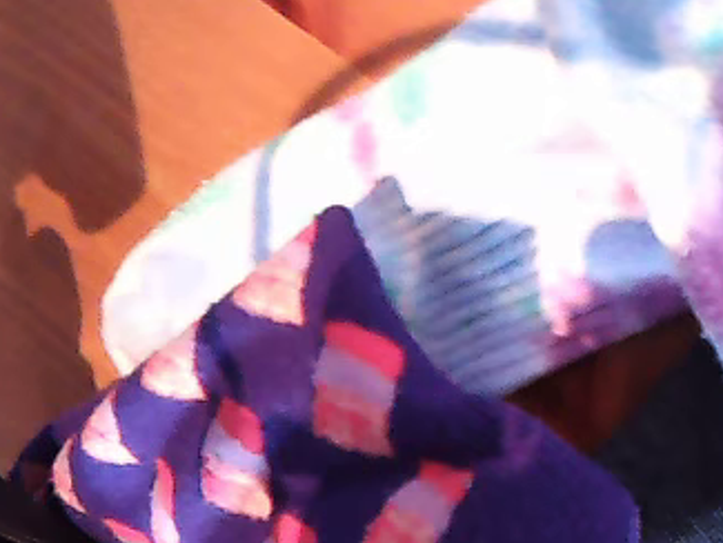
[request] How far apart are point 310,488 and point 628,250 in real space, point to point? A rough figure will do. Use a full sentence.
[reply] The vector from point 310,488 to point 628,250 has a length of 71mm.
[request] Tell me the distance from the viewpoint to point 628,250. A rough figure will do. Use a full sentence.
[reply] Along the camera's viewing axis, point 628,250 is 181mm out.
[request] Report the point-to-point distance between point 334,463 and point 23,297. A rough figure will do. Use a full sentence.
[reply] Taking depth into account, point 334,463 and point 23,297 are 138mm apart.
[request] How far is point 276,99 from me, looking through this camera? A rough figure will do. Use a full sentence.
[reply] The camera's distance to point 276,99 comes out to 235mm.
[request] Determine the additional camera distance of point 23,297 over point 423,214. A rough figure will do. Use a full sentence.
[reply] Point 23,297 sits deeper in the scene than point 423,214, by 73mm.
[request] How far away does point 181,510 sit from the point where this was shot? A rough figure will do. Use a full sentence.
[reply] The image puts point 181,510 at a depth of 193mm.
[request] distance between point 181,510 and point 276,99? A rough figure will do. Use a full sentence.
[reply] The estimated distance from point 276,99 to point 181,510 is 95mm.
